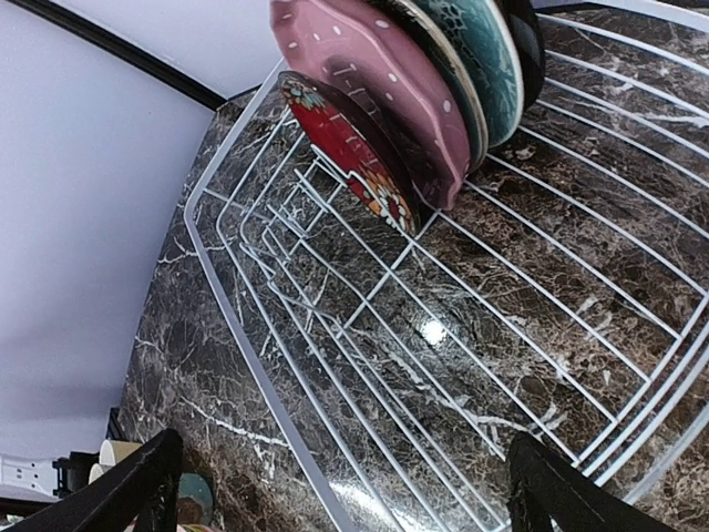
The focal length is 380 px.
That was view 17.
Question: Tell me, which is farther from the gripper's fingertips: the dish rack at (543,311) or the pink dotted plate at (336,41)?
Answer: the pink dotted plate

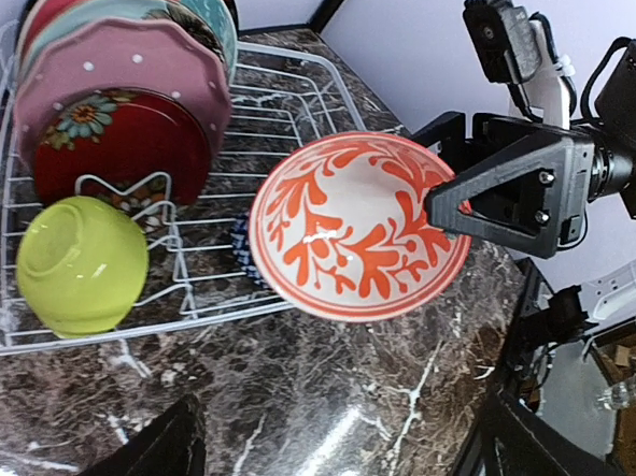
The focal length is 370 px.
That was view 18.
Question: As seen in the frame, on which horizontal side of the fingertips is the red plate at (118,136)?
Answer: left

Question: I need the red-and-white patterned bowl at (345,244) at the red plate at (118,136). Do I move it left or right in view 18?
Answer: left

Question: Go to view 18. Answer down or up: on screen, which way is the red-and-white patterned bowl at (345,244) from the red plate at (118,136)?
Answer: down

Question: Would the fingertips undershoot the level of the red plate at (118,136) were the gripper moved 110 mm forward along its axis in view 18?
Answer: yes

